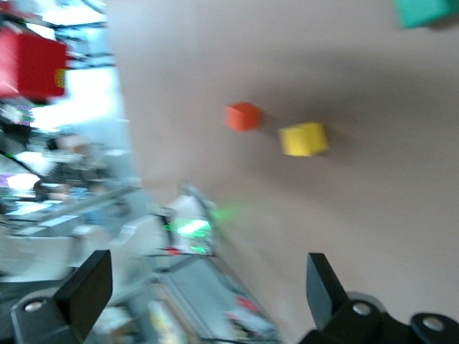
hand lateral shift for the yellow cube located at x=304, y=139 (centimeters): 13.6 to the right
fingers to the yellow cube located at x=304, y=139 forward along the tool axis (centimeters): 41.9
